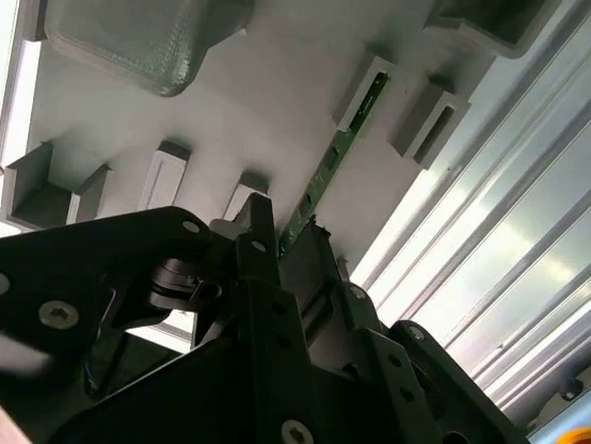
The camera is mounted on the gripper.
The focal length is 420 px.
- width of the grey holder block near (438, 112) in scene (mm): 23
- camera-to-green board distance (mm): 214
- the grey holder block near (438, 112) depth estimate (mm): 194
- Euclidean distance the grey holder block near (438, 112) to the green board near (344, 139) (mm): 45
